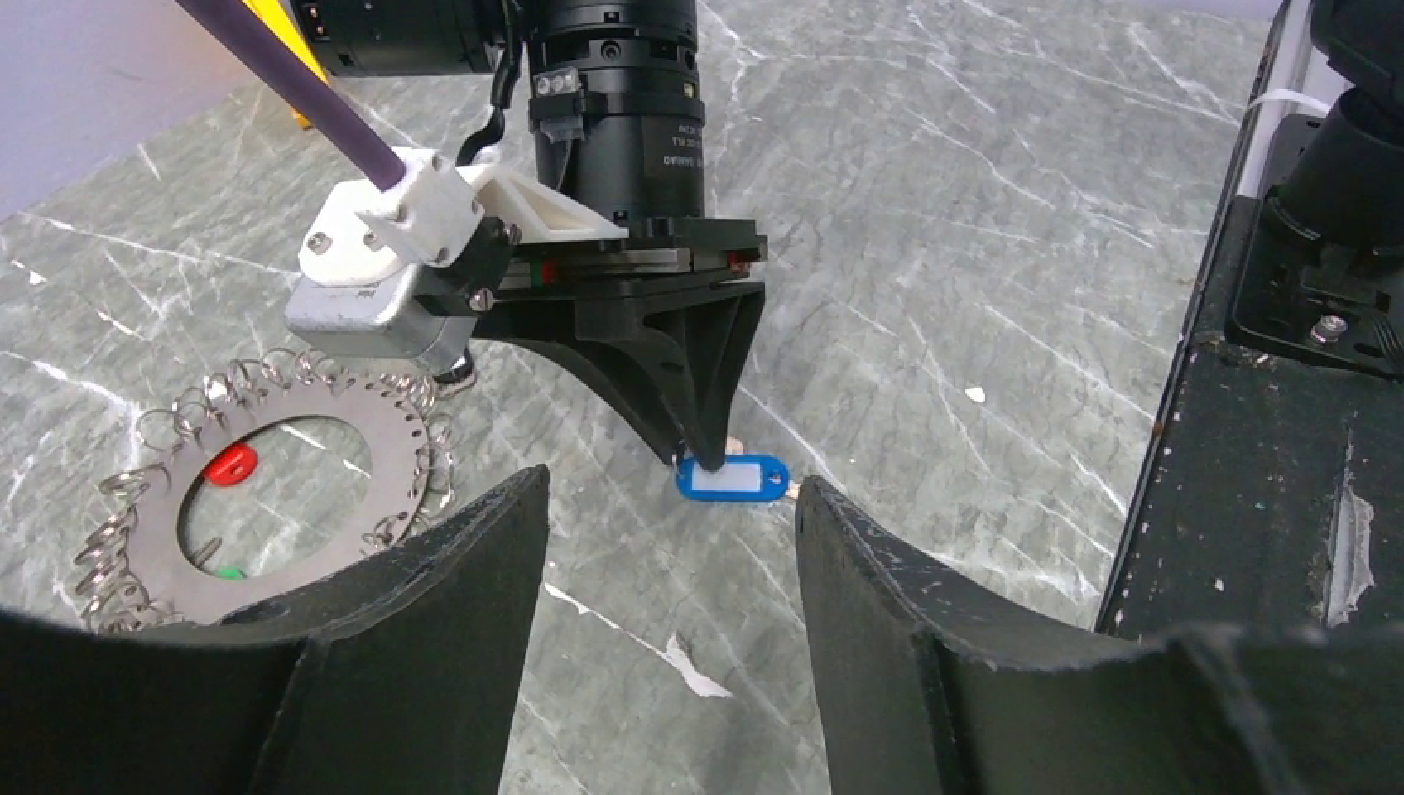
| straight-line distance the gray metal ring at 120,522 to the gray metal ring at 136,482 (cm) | 2.4 |
